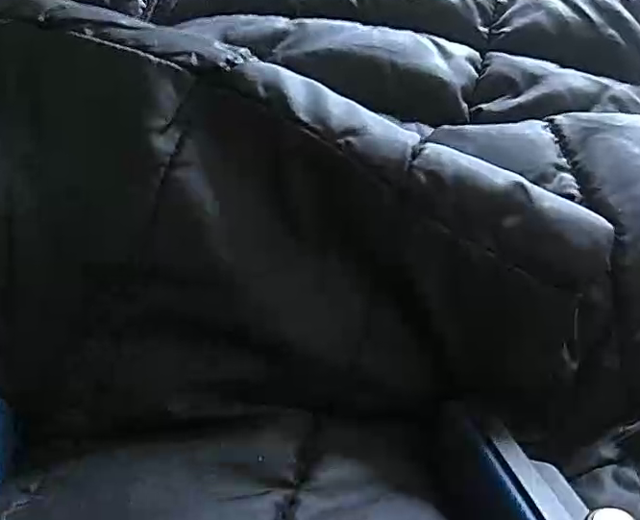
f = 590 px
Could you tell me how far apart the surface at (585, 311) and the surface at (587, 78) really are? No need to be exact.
About 0.09 m
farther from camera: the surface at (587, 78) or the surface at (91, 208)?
The surface at (587, 78)
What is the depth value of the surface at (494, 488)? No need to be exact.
About 0.09 m
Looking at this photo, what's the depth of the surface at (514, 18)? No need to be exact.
About 0.18 m
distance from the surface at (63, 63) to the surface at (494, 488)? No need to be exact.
About 0.12 m
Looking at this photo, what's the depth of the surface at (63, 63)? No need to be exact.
About 0.12 m
